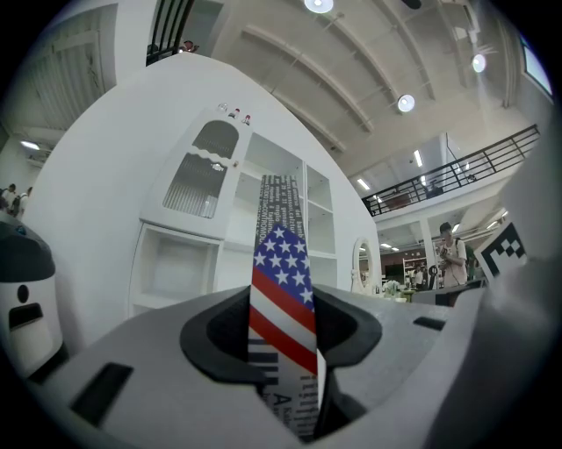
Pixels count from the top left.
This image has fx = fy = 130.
How far away from the viewer does the spot at 222,242 sit? I need it in cm. Answer in JSON. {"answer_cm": 44.5}
How far away from the viewer does the spot at 356,266 sit? I need it in cm. Answer in JSON. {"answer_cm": 134.2}
How far away from the viewer does the spot at 160,254 sit? I need it in cm. Answer in JSON. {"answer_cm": 45.9}
How far away from the viewer does the spot at 355,232 sit? I need it in cm. Answer in JSON. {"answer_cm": 160.9}
How far away from the viewer does the spot at 251,187 sit? I need it in cm. Answer in JSON. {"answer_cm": 66.9}
